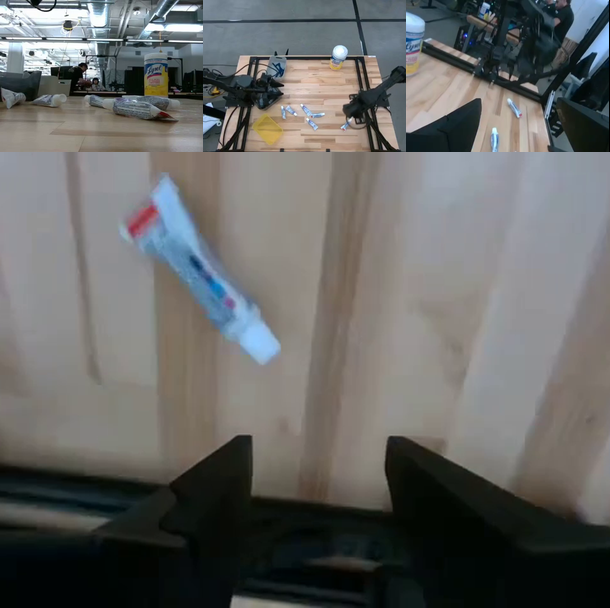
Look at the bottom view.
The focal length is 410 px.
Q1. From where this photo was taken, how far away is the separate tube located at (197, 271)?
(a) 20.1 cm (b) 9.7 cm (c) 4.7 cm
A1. a

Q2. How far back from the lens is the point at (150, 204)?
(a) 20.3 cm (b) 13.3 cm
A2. a

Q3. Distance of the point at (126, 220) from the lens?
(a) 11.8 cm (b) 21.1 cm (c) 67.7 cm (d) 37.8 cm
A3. b

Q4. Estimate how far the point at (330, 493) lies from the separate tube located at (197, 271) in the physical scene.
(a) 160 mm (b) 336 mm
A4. a

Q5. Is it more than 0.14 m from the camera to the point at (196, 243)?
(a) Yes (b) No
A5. a

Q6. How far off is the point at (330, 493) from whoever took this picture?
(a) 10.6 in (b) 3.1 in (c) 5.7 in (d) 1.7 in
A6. a

